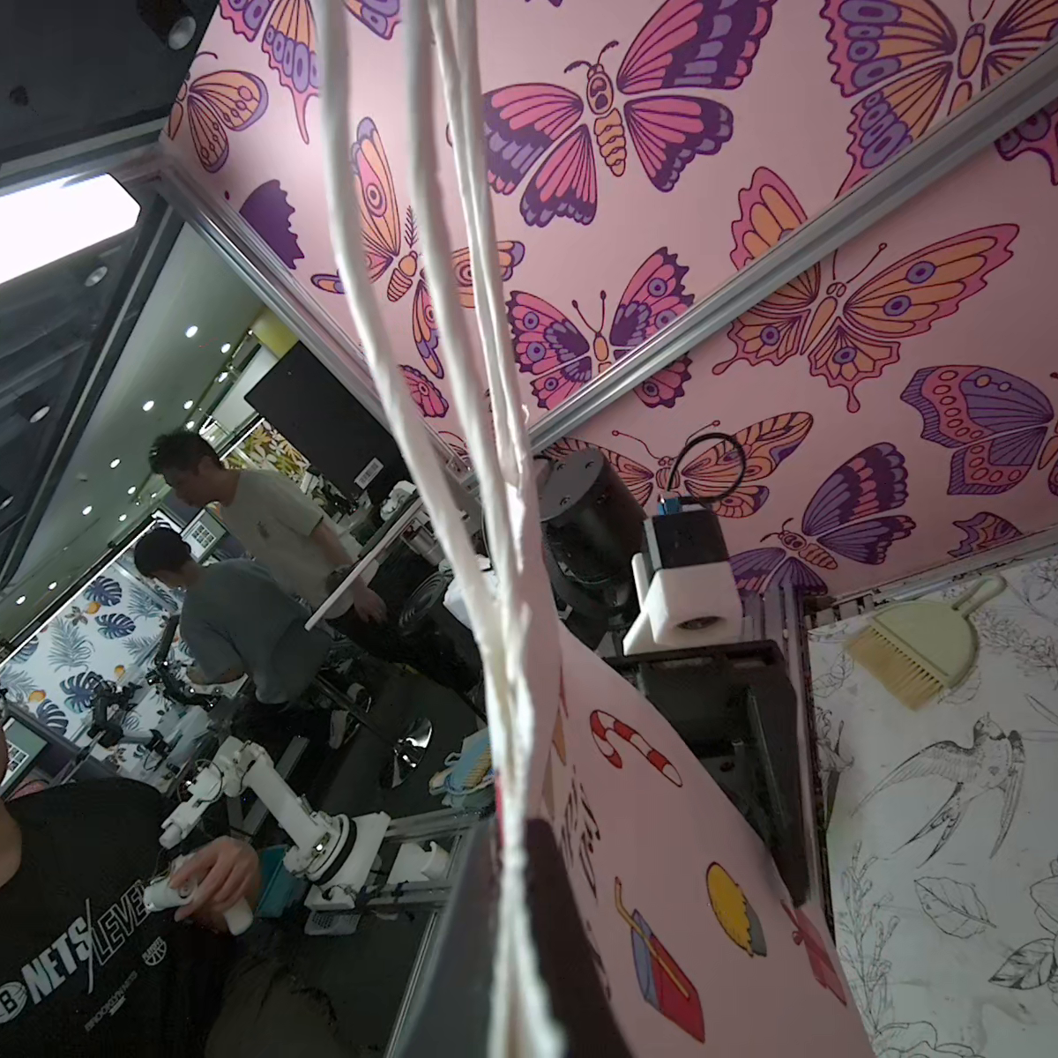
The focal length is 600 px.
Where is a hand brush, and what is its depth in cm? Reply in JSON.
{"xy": [913, 648], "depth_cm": 64.4}
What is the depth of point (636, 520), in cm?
34.7
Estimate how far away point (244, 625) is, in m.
2.594
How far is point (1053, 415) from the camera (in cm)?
60.1
